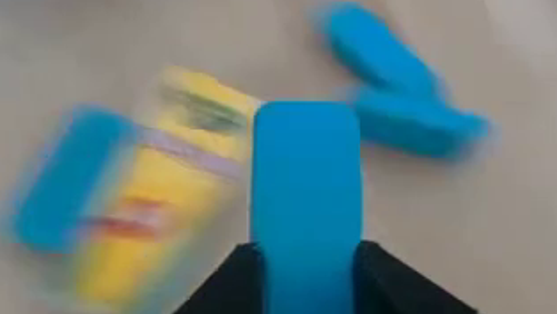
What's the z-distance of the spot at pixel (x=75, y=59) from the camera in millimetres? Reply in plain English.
223 mm, roughly.
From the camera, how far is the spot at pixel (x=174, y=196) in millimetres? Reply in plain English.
Somewhere near 189 mm.
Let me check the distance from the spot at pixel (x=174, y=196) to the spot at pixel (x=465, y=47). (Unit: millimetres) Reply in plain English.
Roughly 153 mm in a straight line.
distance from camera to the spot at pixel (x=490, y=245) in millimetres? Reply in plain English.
Close to 219 mm.
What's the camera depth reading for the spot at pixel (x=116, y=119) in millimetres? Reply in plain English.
Roughly 203 mm from the viewpoint.
